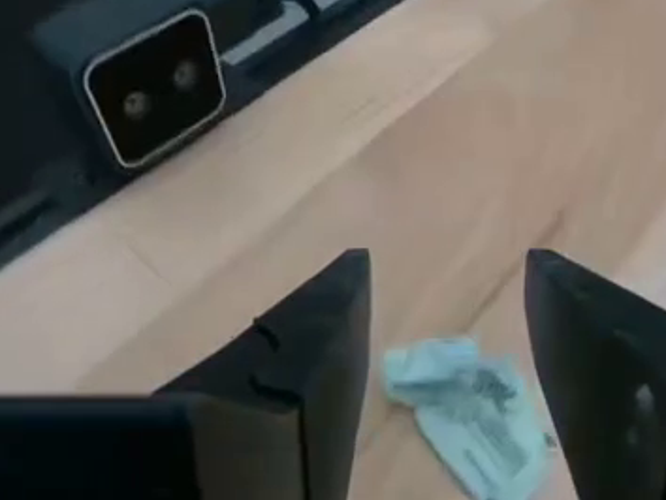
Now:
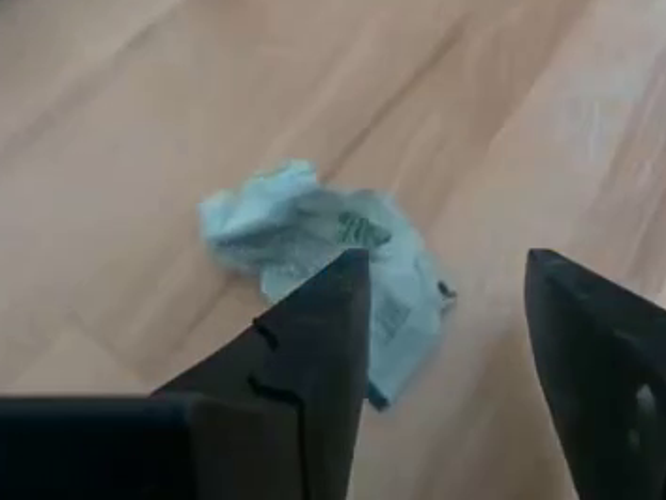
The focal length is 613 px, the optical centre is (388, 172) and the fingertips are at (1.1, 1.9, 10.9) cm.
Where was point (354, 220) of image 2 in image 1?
[488, 376]
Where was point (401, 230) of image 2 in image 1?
[522, 389]
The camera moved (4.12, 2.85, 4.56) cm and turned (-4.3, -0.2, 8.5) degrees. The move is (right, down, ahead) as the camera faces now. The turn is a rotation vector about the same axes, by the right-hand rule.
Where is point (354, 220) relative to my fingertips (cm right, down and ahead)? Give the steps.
Match in image 1: (488, 376)
Lens distortion: small
Corrected for the turn = (488, 376) rotated by (4.3, 0.2, -8.5) degrees = (513, 310)
Disparity in x = 513 - 354 = 159 px
Pixels from centre = 513 - 388 = 125 px
Depth = (focal length * move right - pixels from centre * move ahead) / disparity = (613 * 4.12 - 125 * 4.56) / 159 = (2525.56 - 570) / 159 = 1955.56 / 159 = 12.3 cm
Right of the camera = (x - centre x) * depth / focal length = (354 - 388) * 12.3 / 613 = -0.7 cm
Down from the camera = (y - centre y) * depth / focal length = (220 - 172) * 12.3 / 613 = 1.0 cm
Offset = (right, down, depth) - fingertips = (-0.7, 1.0, 12.3) - (1.1, 1.9, 10.9) = (-1.8, -0.9, 1.4) cm
Between the fingers? no
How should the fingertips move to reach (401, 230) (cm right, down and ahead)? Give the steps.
Match in image 1: (522, 389)
Lens distortion: small
Corrected for the turn = (522, 389) rotated by (4.3, 0.2, -8.5) degrees = (548, 317)
Disparity in x = 548 - 401 = 147 px
Pixels from centre = 548 - 388 = 160 px
Depth = (focal length * move right - pixels from centre * move ahead) / disparity = (613 * 4.12 - 160 * 4.56) / 147 = (2525.56 - 729.6) / 147 = 1795.96 / 147 = 12.2 cm
Right of the camera = (x - centre x) * depth / focal length = (401 - 388) * 12.2 / 613 = 0.3 cm
Down from the camera = (y - centre y) * depth / focal length = (230 - 172) * 12.2 / 613 = 1.2 cm
Offset = (right, down, depth) - fingertips = (0.3, 1.2, 12.2) - (1.1, 1.9, 10.9) = (-0.8, -0.7, 1.3) cm
Between the fingers? maybe
